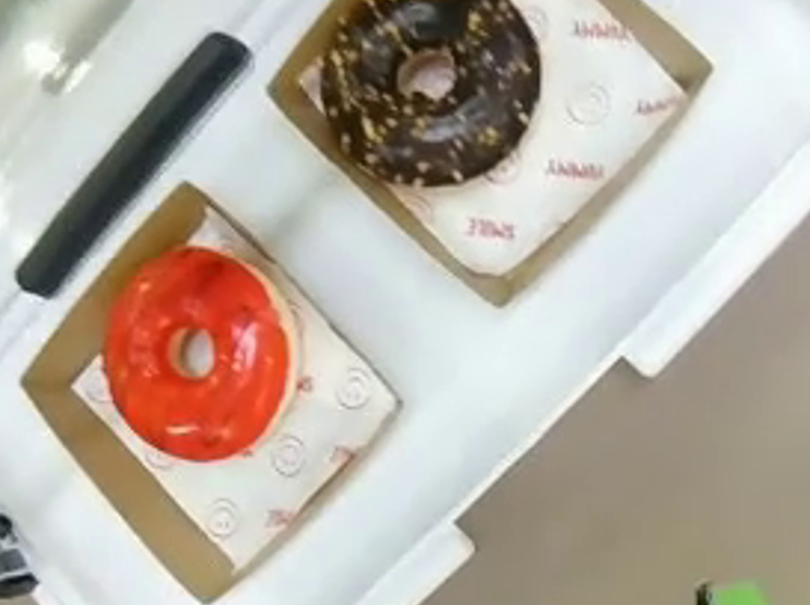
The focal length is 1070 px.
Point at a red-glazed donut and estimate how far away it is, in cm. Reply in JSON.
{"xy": [194, 410], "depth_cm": 46.3}
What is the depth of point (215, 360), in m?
0.46
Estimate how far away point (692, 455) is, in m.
0.42
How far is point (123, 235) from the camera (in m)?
0.51
